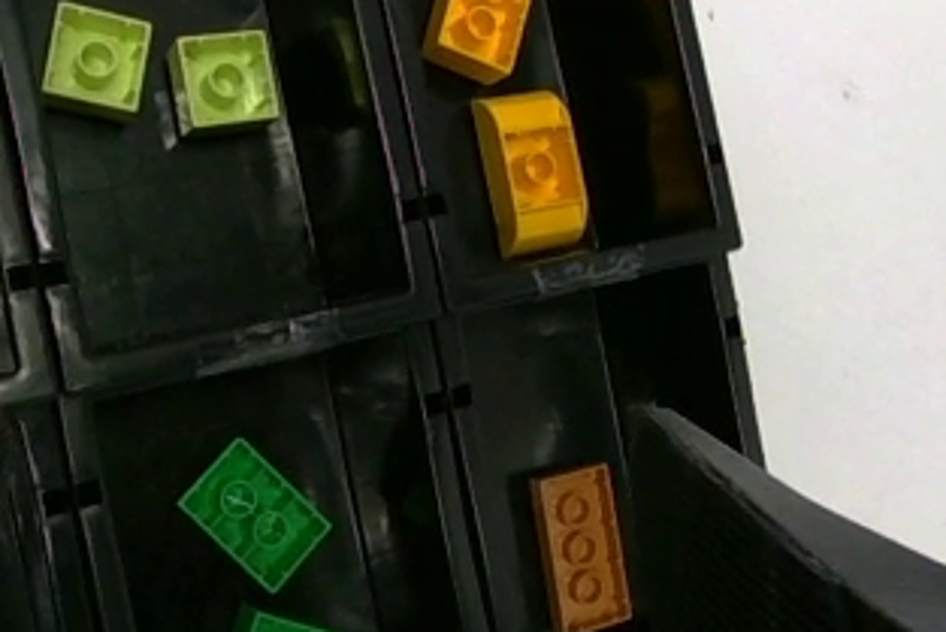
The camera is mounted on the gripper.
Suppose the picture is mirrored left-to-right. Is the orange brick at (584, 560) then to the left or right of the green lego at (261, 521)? left
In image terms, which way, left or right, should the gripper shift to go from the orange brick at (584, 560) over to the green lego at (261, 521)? left
